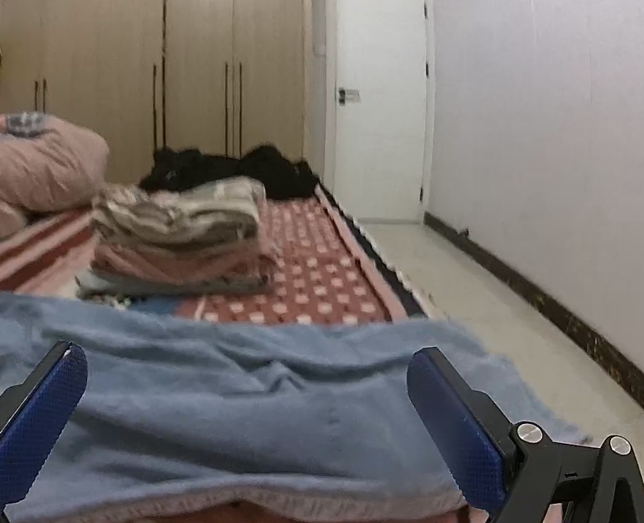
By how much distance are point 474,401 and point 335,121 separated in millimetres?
2859

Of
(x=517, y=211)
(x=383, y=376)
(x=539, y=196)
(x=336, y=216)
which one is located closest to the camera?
(x=383, y=376)

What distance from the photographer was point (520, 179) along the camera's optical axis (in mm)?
1851

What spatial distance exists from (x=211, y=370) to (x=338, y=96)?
8.810 ft

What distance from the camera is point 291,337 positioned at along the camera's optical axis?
42.7 cm

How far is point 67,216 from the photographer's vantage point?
930mm

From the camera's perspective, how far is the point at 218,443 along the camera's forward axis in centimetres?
23.8

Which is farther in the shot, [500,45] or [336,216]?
[500,45]

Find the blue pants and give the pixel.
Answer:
[190, 392]

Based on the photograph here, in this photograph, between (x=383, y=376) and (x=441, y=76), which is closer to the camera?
(x=383, y=376)

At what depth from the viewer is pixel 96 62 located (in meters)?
1.783

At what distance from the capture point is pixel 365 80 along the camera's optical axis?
2662 mm

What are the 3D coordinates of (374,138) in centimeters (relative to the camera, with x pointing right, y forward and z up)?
(43.0, 283.9, 92.6)

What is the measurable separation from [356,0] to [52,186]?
2.566 metres

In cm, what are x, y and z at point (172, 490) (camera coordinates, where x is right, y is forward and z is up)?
(-8.7, 20.0, -14.8)

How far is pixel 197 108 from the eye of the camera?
2020 millimetres

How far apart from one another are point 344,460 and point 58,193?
3.512ft

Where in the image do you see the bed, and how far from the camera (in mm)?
[302, 286], 585 mm

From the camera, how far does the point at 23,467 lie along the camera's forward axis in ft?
0.198
